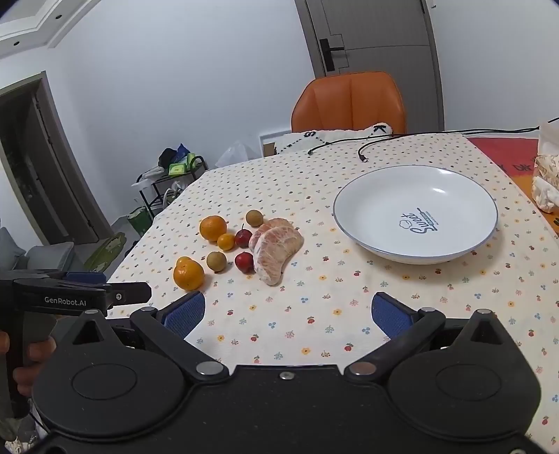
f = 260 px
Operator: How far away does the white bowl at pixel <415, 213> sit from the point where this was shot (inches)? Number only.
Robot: 13
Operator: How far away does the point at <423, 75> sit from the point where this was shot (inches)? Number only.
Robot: 55
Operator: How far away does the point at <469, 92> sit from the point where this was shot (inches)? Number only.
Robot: 41
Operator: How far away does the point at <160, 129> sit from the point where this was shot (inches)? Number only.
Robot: 75
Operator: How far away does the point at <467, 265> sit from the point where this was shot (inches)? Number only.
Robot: 9
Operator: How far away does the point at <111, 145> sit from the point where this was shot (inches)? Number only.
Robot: 80
